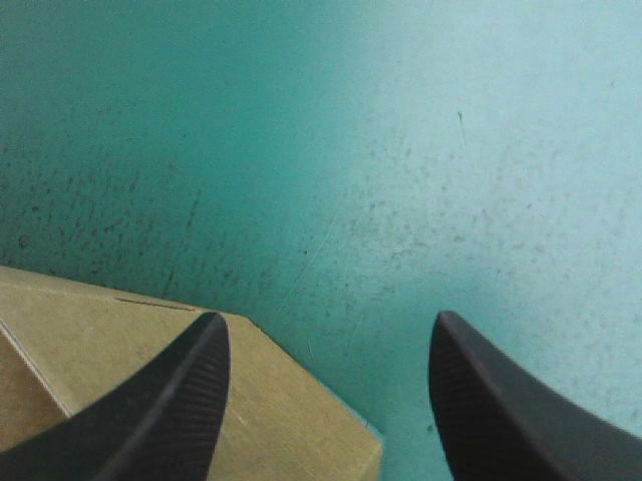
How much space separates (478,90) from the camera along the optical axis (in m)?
0.28

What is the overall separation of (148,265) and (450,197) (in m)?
0.19

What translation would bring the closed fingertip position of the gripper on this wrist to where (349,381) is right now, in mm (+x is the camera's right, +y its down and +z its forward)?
(15, 59, 154)

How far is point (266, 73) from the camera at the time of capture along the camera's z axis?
31.4cm

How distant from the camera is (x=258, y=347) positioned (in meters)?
0.26

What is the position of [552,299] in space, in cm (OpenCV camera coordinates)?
(11.8, 4.2, 25.5)

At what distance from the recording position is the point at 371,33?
298mm

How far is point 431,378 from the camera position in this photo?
118 mm

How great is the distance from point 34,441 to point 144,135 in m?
0.29

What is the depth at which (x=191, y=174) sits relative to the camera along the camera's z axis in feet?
1.05

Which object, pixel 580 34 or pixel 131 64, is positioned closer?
pixel 580 34

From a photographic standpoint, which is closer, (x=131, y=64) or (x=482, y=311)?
(x=482, y=311)

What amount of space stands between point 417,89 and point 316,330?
0.494ft

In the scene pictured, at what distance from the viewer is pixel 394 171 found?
0.932 feet

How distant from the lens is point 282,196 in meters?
0.30

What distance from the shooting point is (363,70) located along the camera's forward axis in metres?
0.30

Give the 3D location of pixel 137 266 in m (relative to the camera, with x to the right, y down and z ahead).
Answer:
(-0.117, 0.031, 0.320)

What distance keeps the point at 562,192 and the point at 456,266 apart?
6.6 cm

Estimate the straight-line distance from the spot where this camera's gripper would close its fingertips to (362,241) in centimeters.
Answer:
16.4

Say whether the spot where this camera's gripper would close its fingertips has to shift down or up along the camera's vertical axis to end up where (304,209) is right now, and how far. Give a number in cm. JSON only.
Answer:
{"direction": "up", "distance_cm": 3.7}

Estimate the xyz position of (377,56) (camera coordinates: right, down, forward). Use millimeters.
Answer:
(34, -96, 295)

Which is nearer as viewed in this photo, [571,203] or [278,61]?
[571,203]

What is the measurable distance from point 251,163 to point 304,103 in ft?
0.16

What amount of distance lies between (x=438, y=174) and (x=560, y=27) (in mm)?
101

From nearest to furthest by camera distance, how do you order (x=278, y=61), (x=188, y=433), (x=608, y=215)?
(x=188, y=433) < (x=608, y=215) < (x=278, y=61)

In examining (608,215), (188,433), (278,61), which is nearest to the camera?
(188,433)

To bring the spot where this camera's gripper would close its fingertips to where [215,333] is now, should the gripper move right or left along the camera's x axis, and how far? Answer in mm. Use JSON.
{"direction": "left", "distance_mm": 24}
